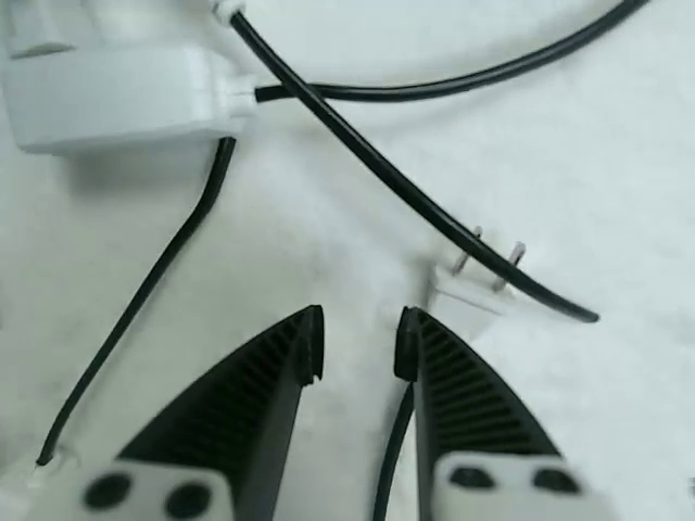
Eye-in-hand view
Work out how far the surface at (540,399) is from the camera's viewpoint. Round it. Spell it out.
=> sixteen centimetres
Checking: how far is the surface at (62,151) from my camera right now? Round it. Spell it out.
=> twelve centimetres
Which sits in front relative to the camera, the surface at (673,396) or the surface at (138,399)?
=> the surface at (673,396)
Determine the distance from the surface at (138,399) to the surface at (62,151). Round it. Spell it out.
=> ten centimetres
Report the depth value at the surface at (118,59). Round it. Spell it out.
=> eleven centimetres
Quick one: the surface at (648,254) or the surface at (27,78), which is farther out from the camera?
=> the surface at (648,254)
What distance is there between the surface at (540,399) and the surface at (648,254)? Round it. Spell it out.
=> six centimetres
